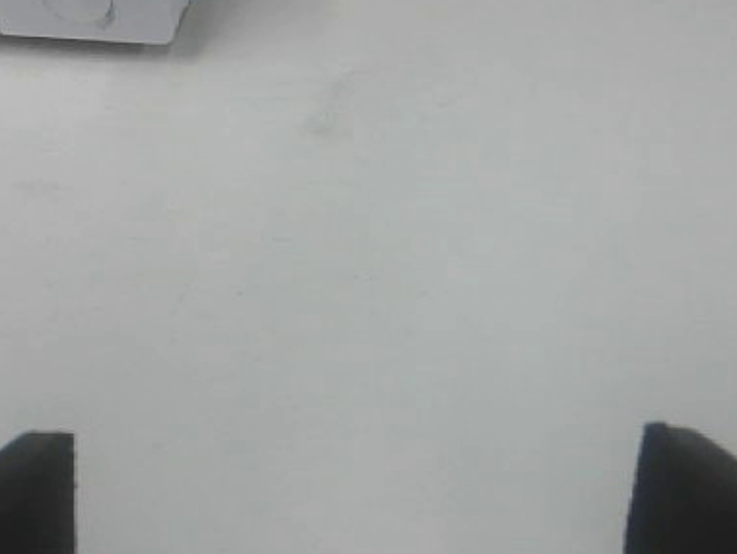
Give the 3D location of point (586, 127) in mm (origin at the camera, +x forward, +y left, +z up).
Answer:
(506, -113, 78)

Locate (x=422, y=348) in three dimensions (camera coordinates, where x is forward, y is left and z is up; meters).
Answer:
(0.418, -0.023, -0.031)

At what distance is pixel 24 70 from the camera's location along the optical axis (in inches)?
20.46

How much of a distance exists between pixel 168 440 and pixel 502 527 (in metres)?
0.135

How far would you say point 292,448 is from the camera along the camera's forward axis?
0.388 m

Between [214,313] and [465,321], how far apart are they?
4.34 inches

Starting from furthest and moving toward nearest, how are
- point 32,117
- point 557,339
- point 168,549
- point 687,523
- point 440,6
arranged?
point 440,6 → point 32,117 → point 557,339 → point 168,549 → point 687,523

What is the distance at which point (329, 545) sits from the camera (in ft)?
1.196

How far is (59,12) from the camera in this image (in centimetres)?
49.8

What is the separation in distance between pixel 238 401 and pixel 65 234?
0.409 ft

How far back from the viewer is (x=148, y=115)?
0.501 m

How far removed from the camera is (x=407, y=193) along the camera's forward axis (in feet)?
1.549

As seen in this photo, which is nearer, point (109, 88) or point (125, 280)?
point (125, 280)

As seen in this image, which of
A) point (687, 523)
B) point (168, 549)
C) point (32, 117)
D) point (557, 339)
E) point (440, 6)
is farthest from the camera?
point (440, 6)

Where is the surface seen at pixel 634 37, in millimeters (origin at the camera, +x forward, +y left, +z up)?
(553, -152, 136)

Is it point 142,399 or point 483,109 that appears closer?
point 142,399

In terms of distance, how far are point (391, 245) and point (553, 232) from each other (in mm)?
78

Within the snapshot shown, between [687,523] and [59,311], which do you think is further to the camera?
[59,311]

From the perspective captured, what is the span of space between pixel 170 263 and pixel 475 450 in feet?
0.531

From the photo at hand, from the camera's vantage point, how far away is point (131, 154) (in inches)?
19.05

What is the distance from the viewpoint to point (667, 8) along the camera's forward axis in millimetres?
571

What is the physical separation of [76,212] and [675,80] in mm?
323

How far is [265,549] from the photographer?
36.3 cm
